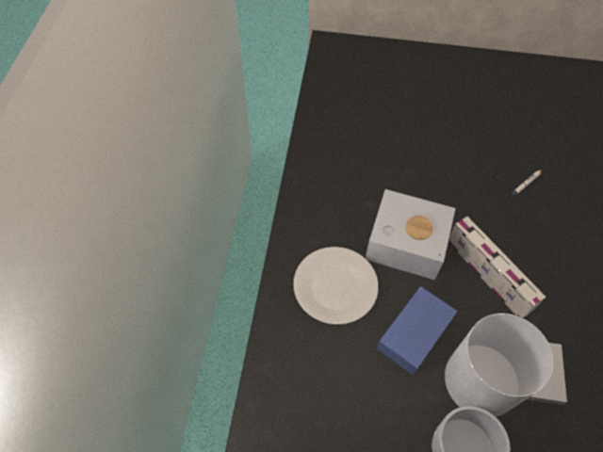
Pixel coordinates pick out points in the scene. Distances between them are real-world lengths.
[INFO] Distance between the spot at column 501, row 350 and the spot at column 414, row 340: 0.172 m
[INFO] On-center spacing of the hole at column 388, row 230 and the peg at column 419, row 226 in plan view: 0.062 m
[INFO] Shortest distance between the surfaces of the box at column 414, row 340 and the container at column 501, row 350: 0.037 m
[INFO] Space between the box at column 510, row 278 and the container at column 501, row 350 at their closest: 0.087 m
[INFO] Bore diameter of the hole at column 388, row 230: 0.024 m
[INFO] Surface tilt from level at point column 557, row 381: 0°
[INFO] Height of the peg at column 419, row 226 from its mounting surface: 0.007 m
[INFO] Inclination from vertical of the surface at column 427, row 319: 90°
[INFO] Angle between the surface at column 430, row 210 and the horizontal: 0°
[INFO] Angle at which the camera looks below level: 59°
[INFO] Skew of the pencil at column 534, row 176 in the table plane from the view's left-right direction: 41°
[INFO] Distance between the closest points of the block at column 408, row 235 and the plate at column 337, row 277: 0.010 m
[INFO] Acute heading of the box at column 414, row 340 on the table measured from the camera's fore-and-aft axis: 38°
